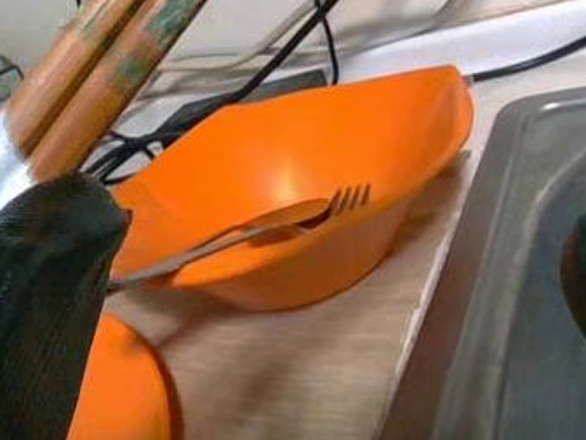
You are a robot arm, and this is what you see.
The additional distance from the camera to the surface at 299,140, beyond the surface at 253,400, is 0.127 metres.
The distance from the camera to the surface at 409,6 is 0.482 metres.
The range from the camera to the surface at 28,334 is 0.070 metres.
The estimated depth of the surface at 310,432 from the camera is 0.235 metres.
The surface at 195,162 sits 0.388 metres from the camera.
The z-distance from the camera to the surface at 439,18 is 0.476 metres.
